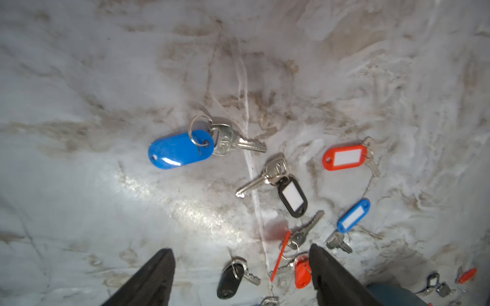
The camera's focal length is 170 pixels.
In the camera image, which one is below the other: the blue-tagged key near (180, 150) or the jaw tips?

The jaw tips

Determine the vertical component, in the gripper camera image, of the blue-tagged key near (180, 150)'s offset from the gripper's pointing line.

Up by 38 mm

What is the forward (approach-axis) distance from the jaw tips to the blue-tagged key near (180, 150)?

50 mm

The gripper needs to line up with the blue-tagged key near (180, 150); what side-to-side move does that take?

Left by 44 mm

